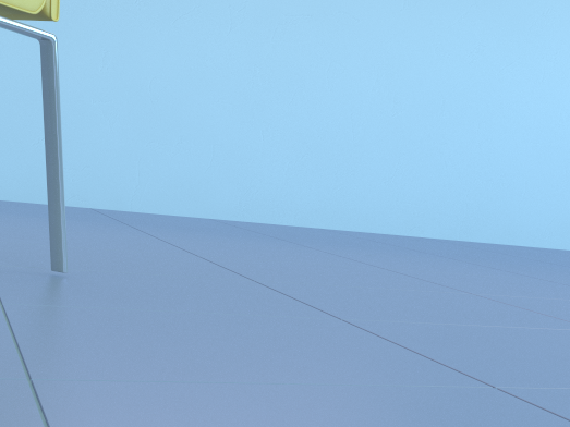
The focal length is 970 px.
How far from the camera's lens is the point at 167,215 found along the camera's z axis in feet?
10.6

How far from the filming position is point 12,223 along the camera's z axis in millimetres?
2167

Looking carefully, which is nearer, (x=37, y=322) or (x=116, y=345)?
(x=116, y=345)

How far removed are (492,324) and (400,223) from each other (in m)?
2.23

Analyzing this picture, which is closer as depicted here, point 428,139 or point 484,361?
point 484,361

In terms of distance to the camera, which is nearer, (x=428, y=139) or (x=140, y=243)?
(x=140, y=243)

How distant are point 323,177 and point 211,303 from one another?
7.29 ft

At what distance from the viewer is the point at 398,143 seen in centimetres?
346

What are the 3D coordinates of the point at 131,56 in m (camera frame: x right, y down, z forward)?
(-0.49, -0.51, 3.18)

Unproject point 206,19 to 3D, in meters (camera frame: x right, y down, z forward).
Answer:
(-0.26, -0.64, 3.24)

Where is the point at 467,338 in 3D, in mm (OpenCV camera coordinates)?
(210, 144, 1103)

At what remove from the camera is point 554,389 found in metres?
0.84

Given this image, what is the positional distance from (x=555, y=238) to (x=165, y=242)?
2044mm

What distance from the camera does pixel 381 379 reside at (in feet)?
2.68

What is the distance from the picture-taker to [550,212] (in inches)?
144

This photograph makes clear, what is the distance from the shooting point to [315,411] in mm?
680

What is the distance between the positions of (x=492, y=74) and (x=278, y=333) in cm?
272

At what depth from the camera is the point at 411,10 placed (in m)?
3.44

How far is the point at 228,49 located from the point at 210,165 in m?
0.39

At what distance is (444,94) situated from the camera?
137 inches

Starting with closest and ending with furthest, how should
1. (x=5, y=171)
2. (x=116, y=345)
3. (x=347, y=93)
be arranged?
1. (x=116, y=345)
2. (x=5, y=171)
3. (x=347, y=93)

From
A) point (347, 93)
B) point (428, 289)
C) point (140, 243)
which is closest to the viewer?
point (428, 289)

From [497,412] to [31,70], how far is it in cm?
262
